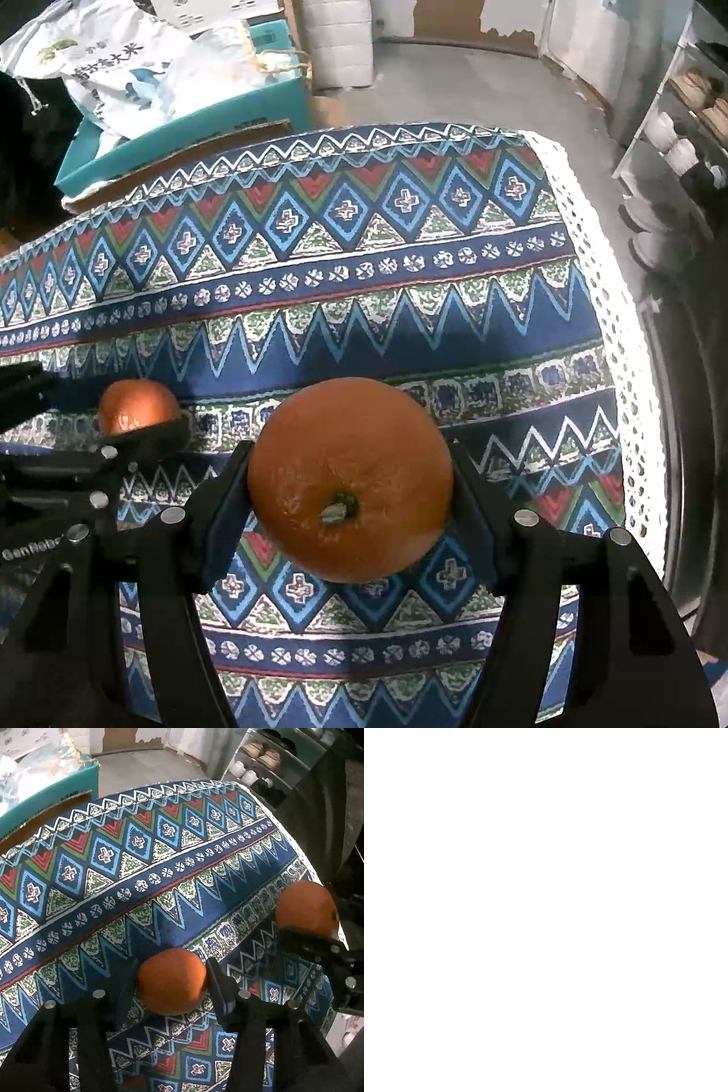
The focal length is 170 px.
### Judging from the image, how far is pixel x=98, y=951 from the patterned blue tablecloth at x=115, y=884?
They're about 2.2 inches apart.

### what depth is the patterned blue tablecloth at x=115, y=884 at
The camera is 5.4 inches from the patterned blue tablecloth at x=115, y=884.

### Between pixel x=263, y=895 and pixel x=29, y=978, which is nearer the lens?
The nearer one is pixel x=29, y=978.

### Need to know if pixel x=271, y=940 is further from the camera than pixel x=253, y=821.
no

### Let me know the depth of pixel x=78, y=933.
4.6 inches.

